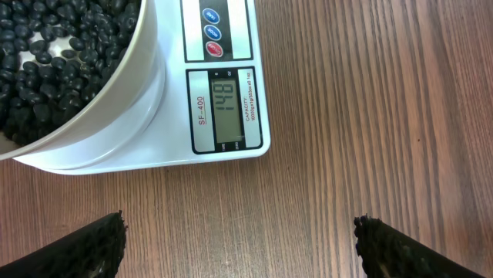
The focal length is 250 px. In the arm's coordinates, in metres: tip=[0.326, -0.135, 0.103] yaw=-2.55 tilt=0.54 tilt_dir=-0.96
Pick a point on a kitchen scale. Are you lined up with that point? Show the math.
Kitchen scale: at (196, 119)
Going straight down, the gripper lands at: (248, 190)
Gap right in the image ≈ -0.041 m
Gap up in the image ≈ 0.058 m
Image right, in the arm's axes = (cos(yaw), sin(yaw)) = (cos(-2.55), sin(-2.55)) = (-0.830, -0.558)
Image up, in the arm's axes = (-sin(yaw), cos(yaw)) = (0.558, -0.830)
Move = gap right · image right + gap up · image up = -0.041 · (-0.830, -0.558) + 0.058 · (0.558, -0.830) = (0.066, -0.025) m
Goal = tip + move = (0.326, -0.135) + (0.066, -0.025) = (0.392, -0.160) m
Distance to move = √(0.066² + (-0.025)²) = 0.071 m
Lined up (within 0.02 m)? 0.071 ≥ 0.02, so no
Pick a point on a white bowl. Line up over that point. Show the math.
White bowl: at (119, 93)
Going straight down, the gripper lands at: (248, 190)
Gap right in the image ≈ -0.062 m
Gap up in the image ≈ 0.058 m
Image right, in the arm's axes = (cos(yaw), sin(yaw)) = (cos(-2.55), sin(-2.55)) = (-0.830, -0.558)
Image up, in the arm's axes = (-sin(yaw), cos(yaw)) = (0.558, -0.830)
Move = gap right · image right + gap up · image up = -0.062 · (-0.830, -0.558) + 0.058 · (0.558, -0.830) = (0.084, -0.014) m
Goal = tip + move = (0.326, -0.135) + (0.084, -0.014) = (0.410, -0.149) m
Distance to move = √(0.084² + (-0.014)²) = 0.085 m
Lined up to begin with (within 0.02 m)? 0.085 ≥ 0.02, so no
